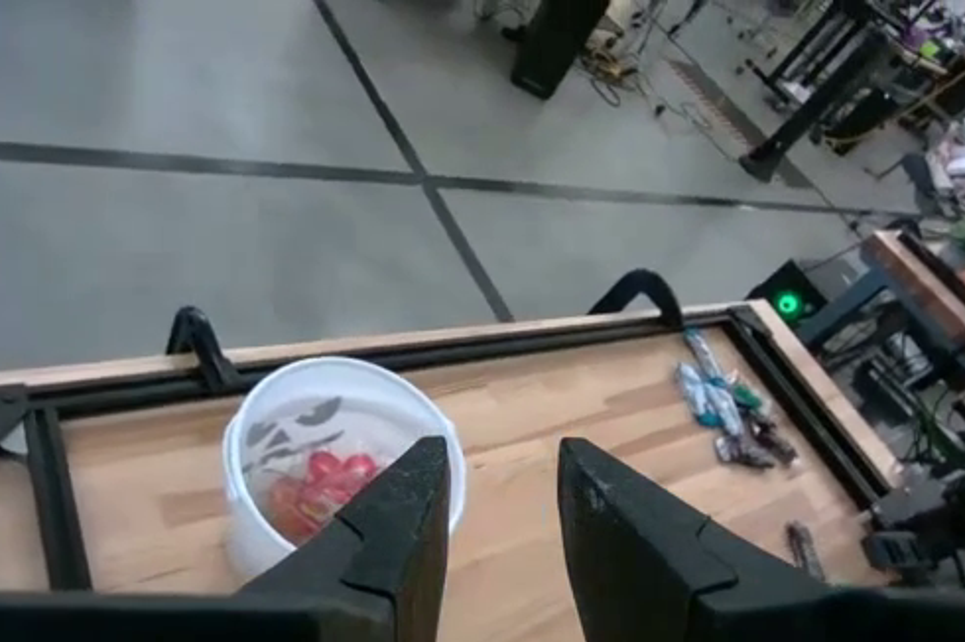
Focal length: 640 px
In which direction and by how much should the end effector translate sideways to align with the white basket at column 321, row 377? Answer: left 9.8 centimetres
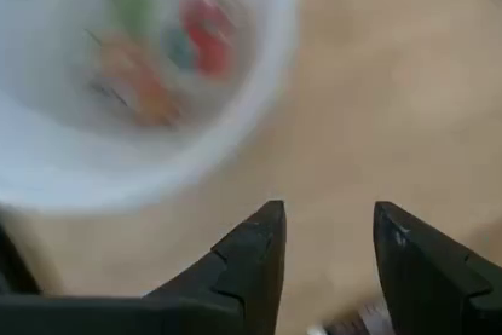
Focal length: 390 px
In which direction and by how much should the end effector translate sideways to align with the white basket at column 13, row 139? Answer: left 12.3 centimetres
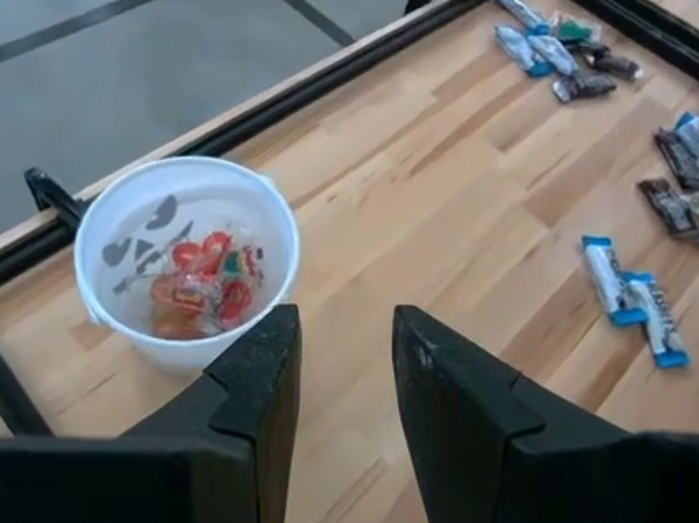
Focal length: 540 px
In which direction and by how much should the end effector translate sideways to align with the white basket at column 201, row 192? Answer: left 9.0 centimetres
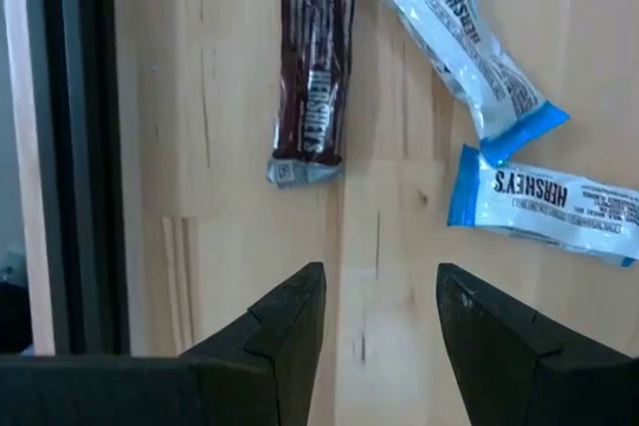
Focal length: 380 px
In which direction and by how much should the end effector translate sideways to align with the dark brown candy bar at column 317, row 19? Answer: left 2.2 centimetres
